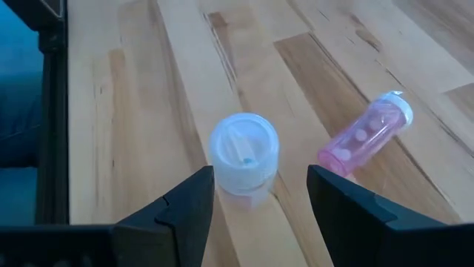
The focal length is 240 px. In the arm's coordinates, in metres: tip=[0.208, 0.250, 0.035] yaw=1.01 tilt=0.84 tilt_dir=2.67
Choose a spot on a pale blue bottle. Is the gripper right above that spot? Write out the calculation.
Pale blue bottle: at (244, 152)
Going straight down, the gripper lands at: (264, 174)
Gap right in the image ≈ -0.008 m
Gap up in the image ≈ 0.007 m
Image right, in the arm's axes = (cos(yaw), sin(yaw)) = (cos(1.01), sin(1.01)) = (0.532, 0.847)
Image up, in the arm's axes = (-sin(yaw), cos(yaw)) = (-0.847, 0.532)
Move = gap right · image right + gap up · image up = -0.008 · (0.532, 0.847) + 0.007 · (-0.847, 0.532) = (-0.010, -0.003) m
New position = tip + move = (0.208, 0.250) + (-0.010, -0.003) = (0.198, 0.247) m
Distance to move = √((-0.010)² + (-0.003)²) = 0.010 m
Lined up (within 0.02 m)? 0.010 < 0.02, so yes
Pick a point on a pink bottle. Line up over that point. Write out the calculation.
Pink bottle: at (364, 136)
Going straight down, the gripper lands at: (264, 174)
Gap right in the image ≈ 0.064 m
Gap up in the image ≈ 0.035 m
Image right, in the arm's axes = (cos(yaw), sin(yaw)) = (cos(1.01), sin(1.01)) = (0.532, 0.847)
Image up, in the arm's axes = (-sin(yaw), cos(yaw)) = (-0.847, 0.532)
Move = gap right · image right + gap up · image up = 0.064 · (0.532, 0.847) + 0.035 · (-0.847, 0.532) = (0.004, 0.073) m
New position = tip + move = (0.208, 0.250) + (0.004, 0.073) = (0.212, 0.323) m
Distance to move = √(0.004² + 0.073²) = 0.073 m
Already lined up (within 0.02 m)? 0.073 ≥ 0.02, so no
